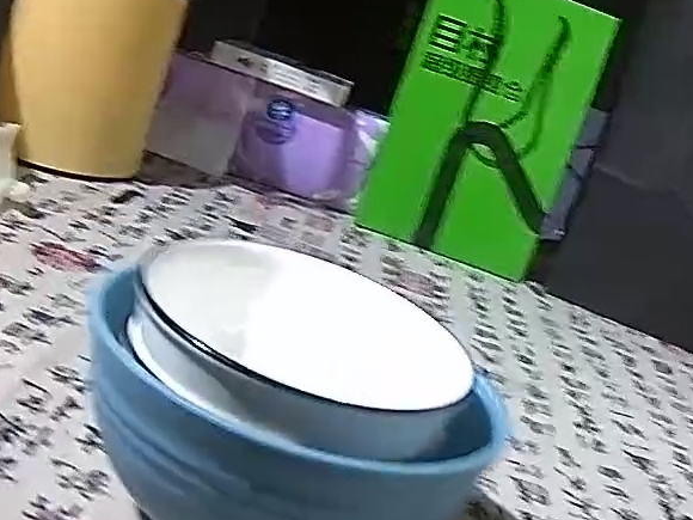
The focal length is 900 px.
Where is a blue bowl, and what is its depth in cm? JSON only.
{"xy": [258, 502], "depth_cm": 25.2}
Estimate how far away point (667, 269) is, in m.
0.843
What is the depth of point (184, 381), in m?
0.261
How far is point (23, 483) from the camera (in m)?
0.299
